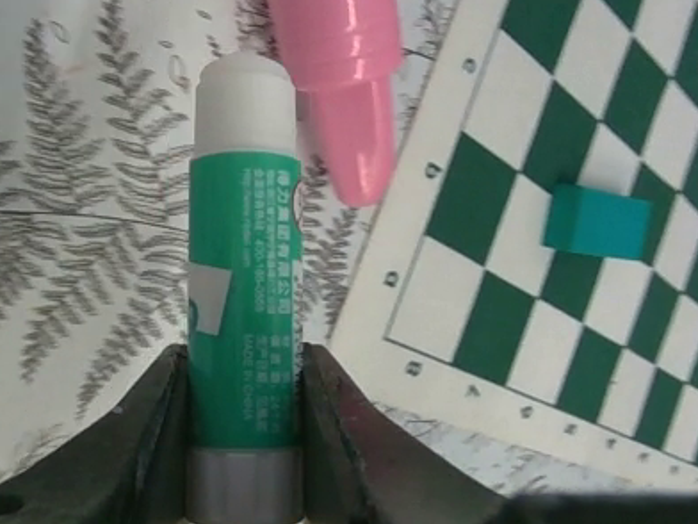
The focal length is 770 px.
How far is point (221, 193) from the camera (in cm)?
12.8
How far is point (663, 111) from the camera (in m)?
0.328
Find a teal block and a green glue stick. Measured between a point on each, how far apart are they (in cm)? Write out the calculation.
Teal block: pixel (599, 220), depth ~ 29.2 cm
Green glue stick: pixel (243, 171), depth ~ 12.8 cm
Offset across the image ~ 13.4 cm
Depth offset = 29.2 - 12.8 = 16.4 cm
Straight-line distance = sqrt(offset across the image**2 + depth offset**2) = sqrt(13.4**2 + 16.4**2) = 21.2 cm
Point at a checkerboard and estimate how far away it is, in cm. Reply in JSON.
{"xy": [666, 29], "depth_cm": 31.8}
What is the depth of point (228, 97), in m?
0.132
